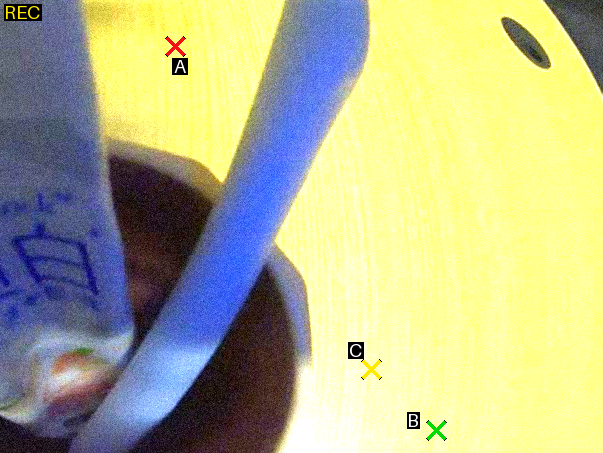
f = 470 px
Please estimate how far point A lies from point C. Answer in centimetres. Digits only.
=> 17.1
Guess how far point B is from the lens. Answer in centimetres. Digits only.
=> 19.3
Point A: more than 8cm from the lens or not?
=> yes
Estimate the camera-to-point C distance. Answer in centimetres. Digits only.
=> 18.2
